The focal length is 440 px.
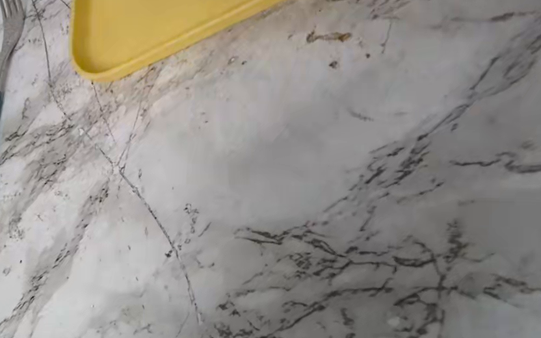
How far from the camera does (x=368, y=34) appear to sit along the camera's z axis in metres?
0.196

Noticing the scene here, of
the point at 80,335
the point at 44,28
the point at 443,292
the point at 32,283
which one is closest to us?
the point at 443,292

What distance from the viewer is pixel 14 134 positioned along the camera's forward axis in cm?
27.6

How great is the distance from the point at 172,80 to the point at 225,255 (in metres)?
0.095

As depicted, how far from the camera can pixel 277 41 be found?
21.2 cm

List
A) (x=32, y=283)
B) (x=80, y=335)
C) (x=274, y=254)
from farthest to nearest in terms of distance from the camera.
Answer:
(x=32, y=283)
(x=80, y=335)
(x=274, y=254)

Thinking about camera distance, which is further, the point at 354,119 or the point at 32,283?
the point at 32,283

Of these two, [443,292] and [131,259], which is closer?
[443,292]

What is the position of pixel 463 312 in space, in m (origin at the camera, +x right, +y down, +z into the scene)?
(0.057, 0.042, 0.153)

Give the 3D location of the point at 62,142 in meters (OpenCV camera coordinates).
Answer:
(-0.130, -0.017, 0.253)

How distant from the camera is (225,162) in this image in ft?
0.665

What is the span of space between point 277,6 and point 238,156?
0.070 m

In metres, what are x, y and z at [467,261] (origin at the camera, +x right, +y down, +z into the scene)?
(0.059, 0.028, 0.158)

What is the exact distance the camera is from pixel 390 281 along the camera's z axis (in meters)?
0.163

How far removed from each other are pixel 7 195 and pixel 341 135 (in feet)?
0.704

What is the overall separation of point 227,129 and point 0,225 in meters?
0.170

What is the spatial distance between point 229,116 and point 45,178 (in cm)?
12.9

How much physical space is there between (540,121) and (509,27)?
34 mm

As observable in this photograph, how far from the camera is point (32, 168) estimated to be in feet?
0.847

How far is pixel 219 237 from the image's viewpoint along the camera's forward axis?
0.191m

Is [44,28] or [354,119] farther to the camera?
[44,28]

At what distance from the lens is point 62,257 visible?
0.734ft

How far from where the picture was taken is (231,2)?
230 millimetres
